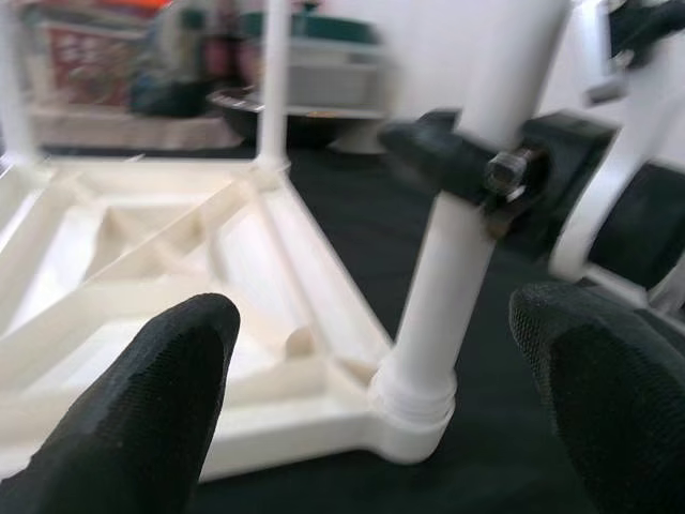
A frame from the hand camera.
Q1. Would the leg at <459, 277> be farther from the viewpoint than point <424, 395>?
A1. no

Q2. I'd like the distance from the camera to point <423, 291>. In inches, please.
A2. That's 9.8 in.

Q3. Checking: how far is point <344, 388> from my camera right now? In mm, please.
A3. Somewhere near 289 mm.

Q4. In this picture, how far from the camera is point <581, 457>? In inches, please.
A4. 3.0 in, roughly.

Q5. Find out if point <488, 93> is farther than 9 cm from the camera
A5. yes

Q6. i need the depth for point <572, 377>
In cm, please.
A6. 7.8 cm or so.

